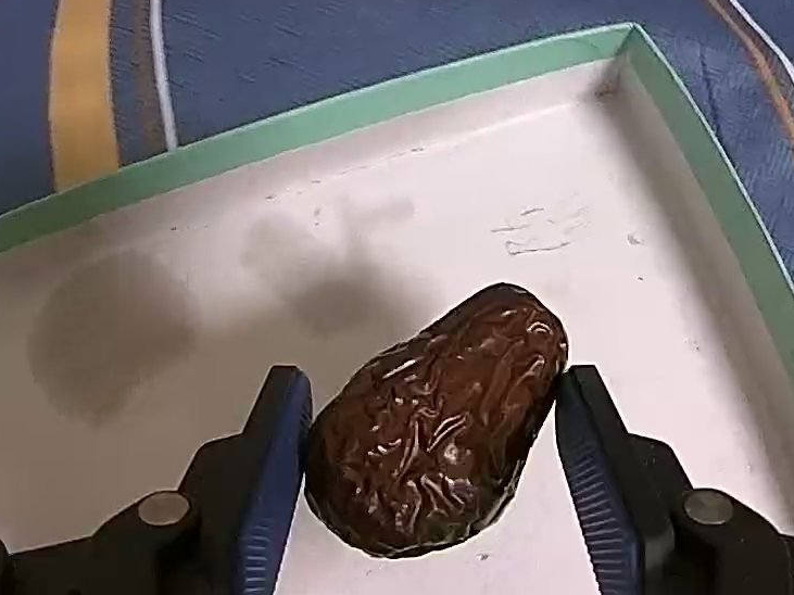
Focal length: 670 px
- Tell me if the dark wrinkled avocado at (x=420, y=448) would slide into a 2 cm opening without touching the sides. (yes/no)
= No
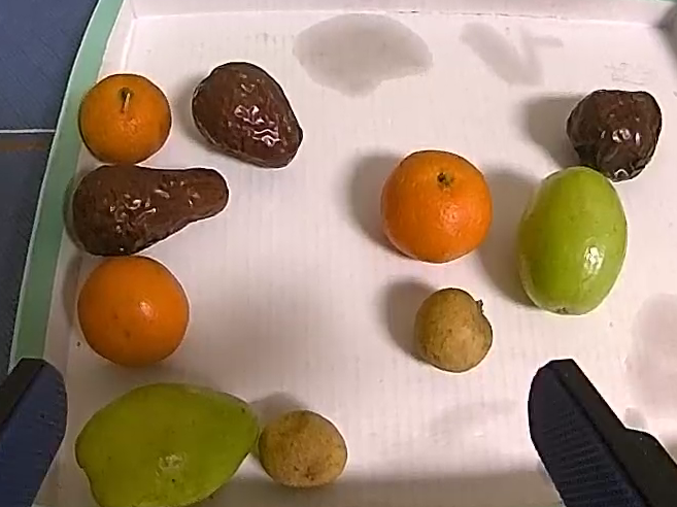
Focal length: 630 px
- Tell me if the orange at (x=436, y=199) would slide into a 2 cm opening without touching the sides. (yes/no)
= No
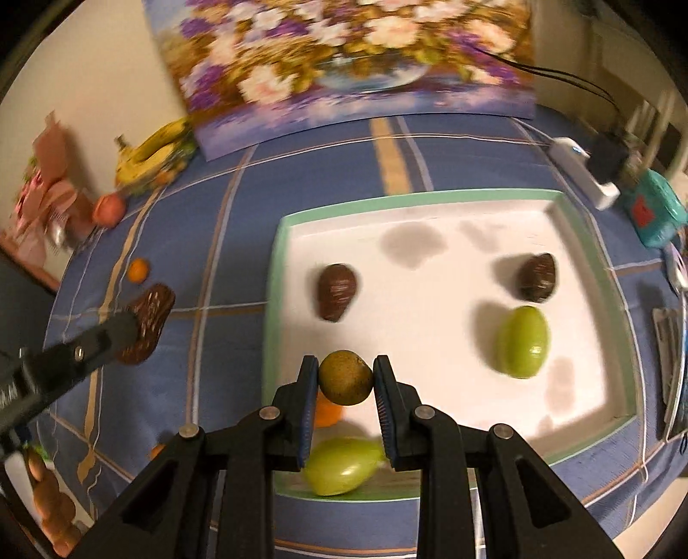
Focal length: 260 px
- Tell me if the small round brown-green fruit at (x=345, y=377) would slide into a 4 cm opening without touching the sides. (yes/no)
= Yes
